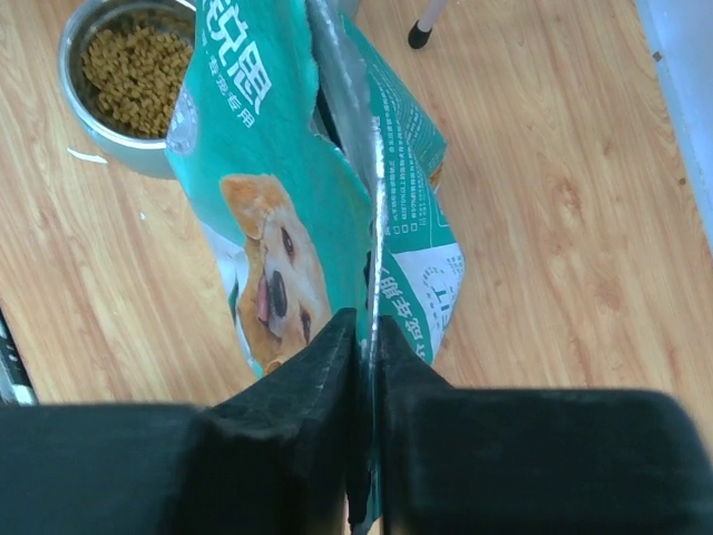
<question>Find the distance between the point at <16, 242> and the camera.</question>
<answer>About 43.8 cm</answer>
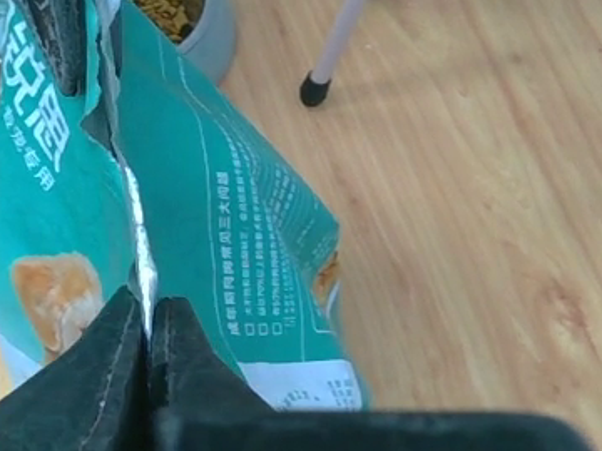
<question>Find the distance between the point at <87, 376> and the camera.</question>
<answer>About 9.8 cm</answer>
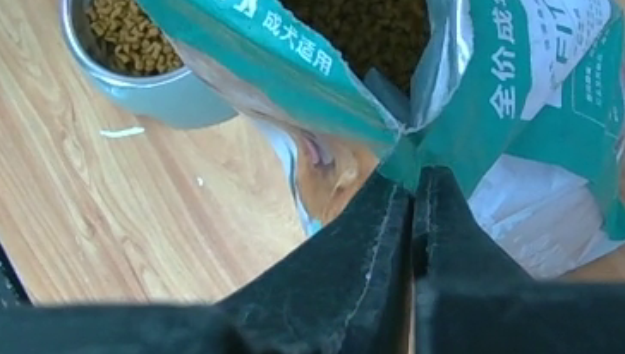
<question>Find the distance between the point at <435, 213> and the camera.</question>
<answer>About 11.3 cm</answer>
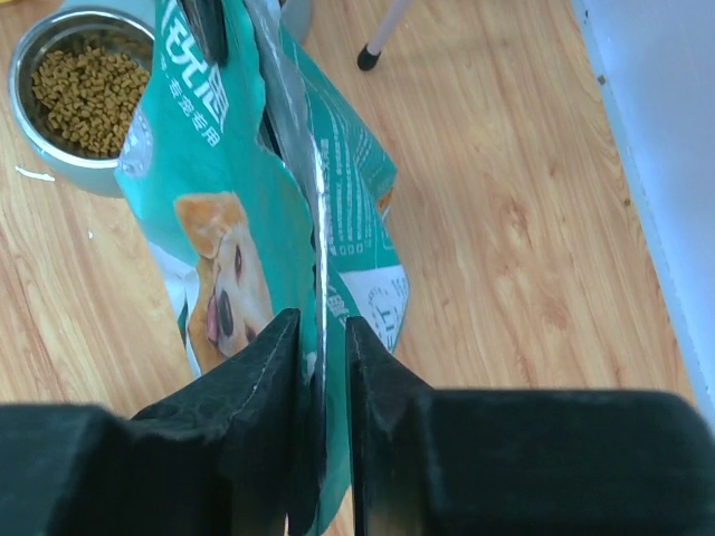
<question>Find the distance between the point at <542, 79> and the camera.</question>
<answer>About 54.2 cm</answer>
